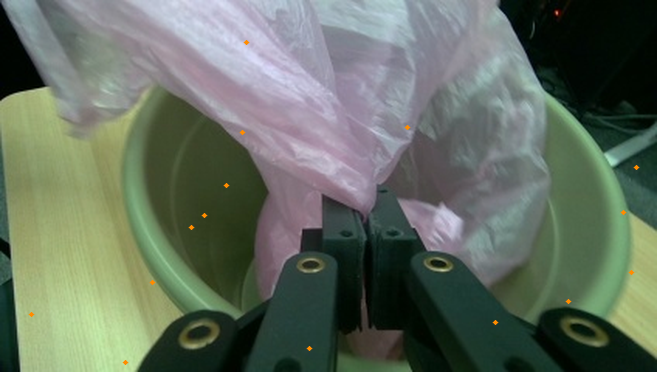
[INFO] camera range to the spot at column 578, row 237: 147 mm
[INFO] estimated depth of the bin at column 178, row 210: 177 mm
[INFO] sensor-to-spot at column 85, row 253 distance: 308 mm
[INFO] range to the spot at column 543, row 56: 1793 mm
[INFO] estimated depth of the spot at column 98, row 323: 272 mm
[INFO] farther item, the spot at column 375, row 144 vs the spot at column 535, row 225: the spot at column 535, row 225
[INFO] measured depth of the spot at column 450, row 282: 64 mm
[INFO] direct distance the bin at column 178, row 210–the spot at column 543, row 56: 2152 mm
